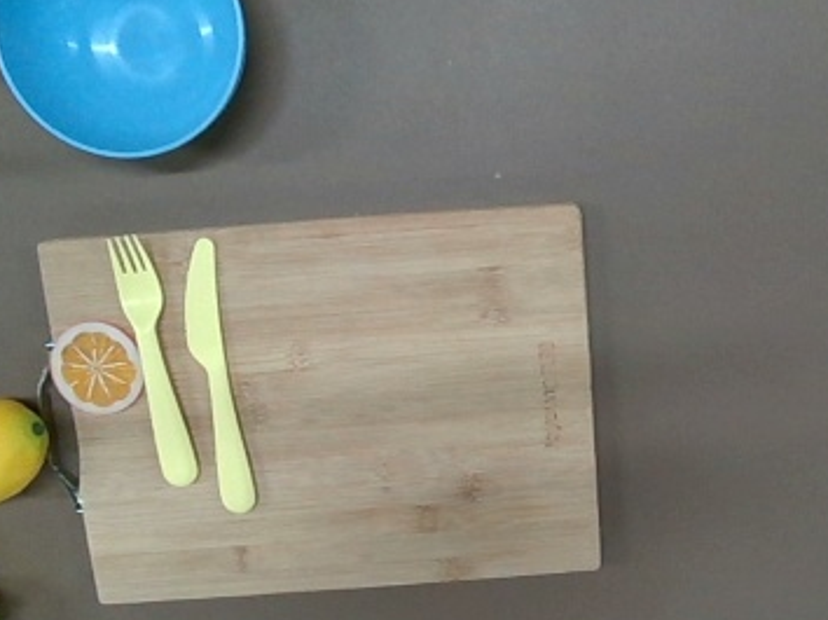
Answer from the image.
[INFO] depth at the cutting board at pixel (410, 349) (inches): 22
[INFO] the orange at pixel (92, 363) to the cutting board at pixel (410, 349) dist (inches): 8
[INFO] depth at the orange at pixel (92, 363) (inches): 22
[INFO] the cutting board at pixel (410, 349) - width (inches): 13
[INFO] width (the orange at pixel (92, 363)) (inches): 2
